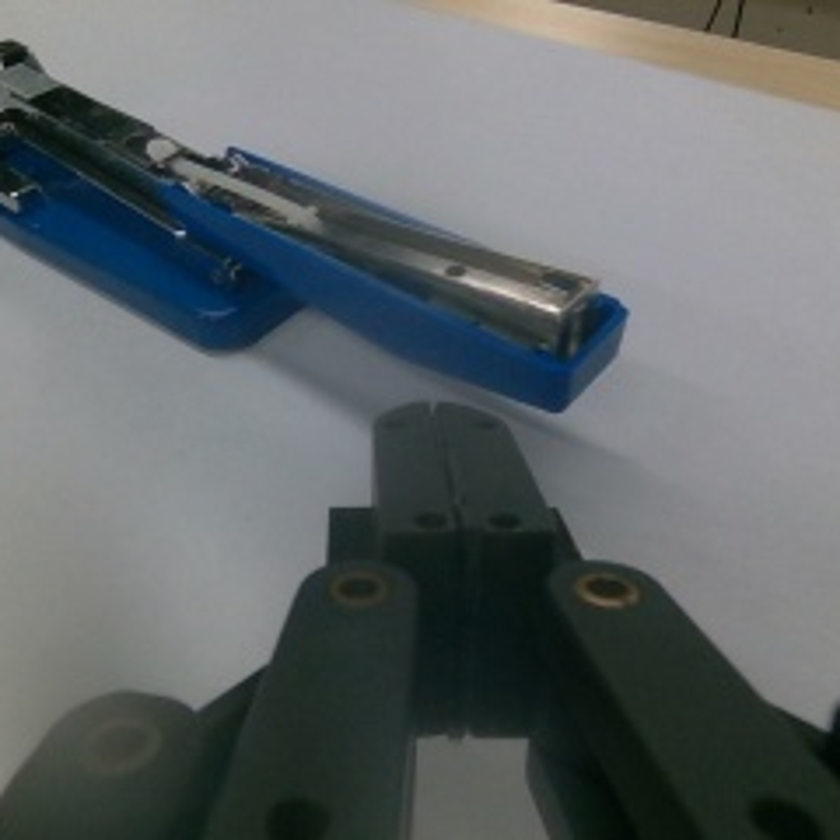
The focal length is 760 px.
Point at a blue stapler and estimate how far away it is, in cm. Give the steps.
Pixel: (215, 239)
Edges: (235, 347), (306, 175)
Apparent size = √((306 − 235)² + (347 − 175)²) = 186 px
True size ≈ 4.4 cm
Depth = focal length × true size / apparent size = 760 × 4.4 / 186 = 18.0 cm
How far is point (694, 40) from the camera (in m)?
0.37
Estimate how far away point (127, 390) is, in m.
0.18
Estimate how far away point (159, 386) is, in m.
0.18
